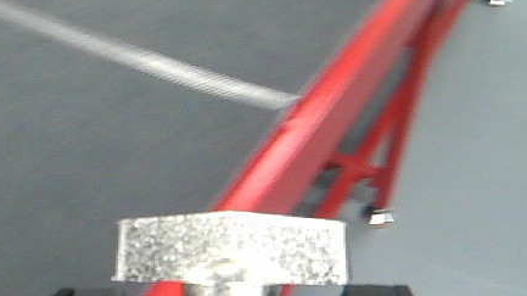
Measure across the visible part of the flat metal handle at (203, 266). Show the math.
True size ≈ 4.6 cm
Endpoints: (116, 266), (347, 266)
Size in pixels = 347 − 116 = 231 px
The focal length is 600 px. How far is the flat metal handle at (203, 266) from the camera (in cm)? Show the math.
Distance from the camera = focal length × true size ÷ size in pixels = 600 × 4.6 ÷ 231 = 11.9 cm
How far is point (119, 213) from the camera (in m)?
0.52
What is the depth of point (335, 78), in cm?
68.5
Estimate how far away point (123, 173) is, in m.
0.56
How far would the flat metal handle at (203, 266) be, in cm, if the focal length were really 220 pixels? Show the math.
Distance from the camera = focal length × true size ÷ size in pixels = 220 × 4.6 ÷ 231 = 4.4 cm
